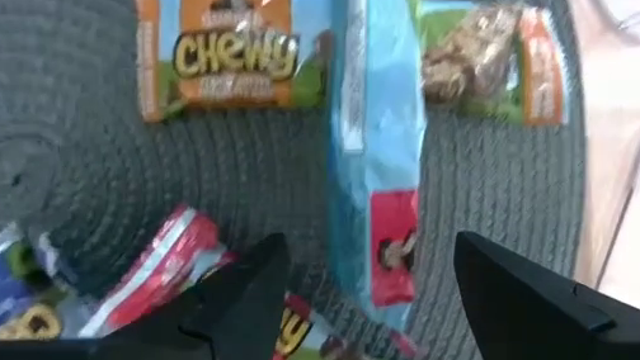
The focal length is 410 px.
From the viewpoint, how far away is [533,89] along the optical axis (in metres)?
0.130

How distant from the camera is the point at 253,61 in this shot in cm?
11.5

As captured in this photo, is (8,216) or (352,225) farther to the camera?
(8,216)

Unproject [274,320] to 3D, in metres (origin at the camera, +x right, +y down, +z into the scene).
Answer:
(-0.010, 0.030, 0.089)

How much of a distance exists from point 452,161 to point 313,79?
59mm

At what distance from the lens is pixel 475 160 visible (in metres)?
0.143

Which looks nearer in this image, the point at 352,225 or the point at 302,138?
the point at 352,225

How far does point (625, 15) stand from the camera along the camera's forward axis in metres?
0.151

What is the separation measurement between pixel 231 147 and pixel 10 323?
7.2 centimetres

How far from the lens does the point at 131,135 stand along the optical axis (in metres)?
0.125

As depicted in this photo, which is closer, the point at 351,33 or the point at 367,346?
the point at 351,33

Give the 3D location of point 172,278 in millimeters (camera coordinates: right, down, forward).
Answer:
(-40, 27, 114)

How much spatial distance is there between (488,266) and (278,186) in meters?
0.069

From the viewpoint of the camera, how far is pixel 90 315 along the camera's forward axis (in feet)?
0.358

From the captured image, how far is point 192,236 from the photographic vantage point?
11.9 centimetres

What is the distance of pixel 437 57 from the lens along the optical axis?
0.392 ft

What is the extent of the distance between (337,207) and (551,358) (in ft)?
0.186
